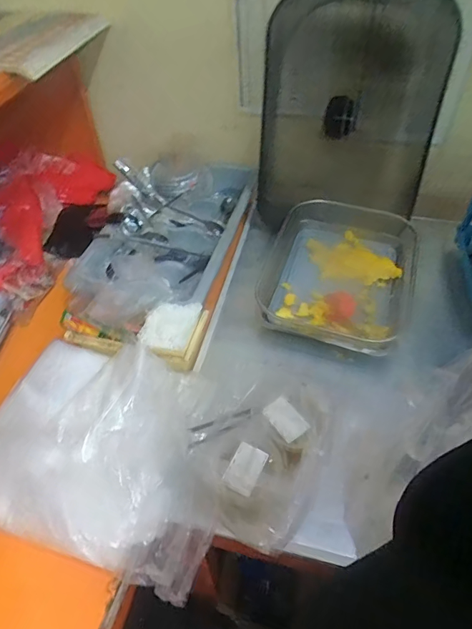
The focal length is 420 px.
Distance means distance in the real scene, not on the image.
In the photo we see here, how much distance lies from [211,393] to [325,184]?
63.1 cm

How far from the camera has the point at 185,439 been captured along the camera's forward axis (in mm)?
548

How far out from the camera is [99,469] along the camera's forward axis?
600 millimetres

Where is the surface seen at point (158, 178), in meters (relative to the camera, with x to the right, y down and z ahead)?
(-0.194, -0.341, 1.056)

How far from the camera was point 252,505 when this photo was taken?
520 millimetres

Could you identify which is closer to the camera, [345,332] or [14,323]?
[345,332]

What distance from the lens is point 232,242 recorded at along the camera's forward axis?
0.953 meters

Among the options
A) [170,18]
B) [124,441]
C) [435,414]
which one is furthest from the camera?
[170,18]

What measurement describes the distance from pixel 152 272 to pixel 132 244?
0.117 meters

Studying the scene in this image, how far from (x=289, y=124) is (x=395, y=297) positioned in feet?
1.408

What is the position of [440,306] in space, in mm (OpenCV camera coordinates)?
(379, -15, 783)

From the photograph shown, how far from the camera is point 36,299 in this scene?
2.895 feet

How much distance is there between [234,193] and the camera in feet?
3.518

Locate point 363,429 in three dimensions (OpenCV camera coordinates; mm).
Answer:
(202, 183, 668)

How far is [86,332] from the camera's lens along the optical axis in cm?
74.6

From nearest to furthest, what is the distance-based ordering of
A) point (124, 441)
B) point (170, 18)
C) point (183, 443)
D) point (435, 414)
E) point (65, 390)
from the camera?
point (435, 414), point (183, 443), point (124, 441), point (65, 390), point (170, 18)

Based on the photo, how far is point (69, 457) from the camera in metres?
0.619

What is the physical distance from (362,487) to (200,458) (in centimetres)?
25.3

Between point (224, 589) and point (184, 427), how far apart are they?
1.817 feet

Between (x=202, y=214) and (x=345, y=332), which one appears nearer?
(x=345, y=332)

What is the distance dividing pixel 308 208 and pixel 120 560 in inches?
28.72

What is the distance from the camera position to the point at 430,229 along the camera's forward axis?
0.929 m

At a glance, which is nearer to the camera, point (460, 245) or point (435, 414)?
point (435, 414)
